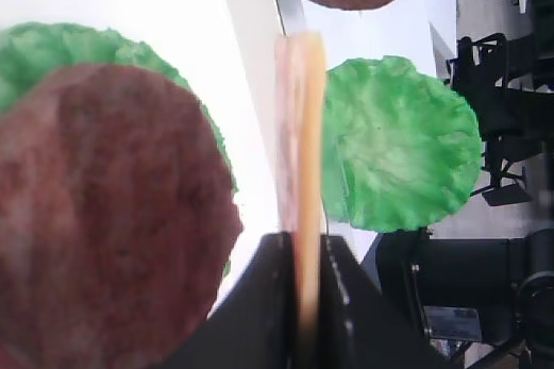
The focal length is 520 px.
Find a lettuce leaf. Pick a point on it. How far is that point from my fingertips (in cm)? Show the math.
Where the fingertips would meet: pixel (303, 257), depth ≈ 12.1 cm
Lettuce leaf: pixel (402, 144), depth ≈ 32.0 cm
Ahead = object depth − fingertip depth = 32.0 − 12.1 = 19.9 cm
Right of the fingertips ≈ 6.3 cm
Down from the fingertips ≈ -2.4 cm
Straight-line distance = √(ahead² + right² + down²) = √(19.9² + 6.3² + (-2.4)²) = 21.0 cm
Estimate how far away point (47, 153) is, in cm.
12.0
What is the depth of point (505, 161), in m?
3.435
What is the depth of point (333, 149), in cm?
32.4
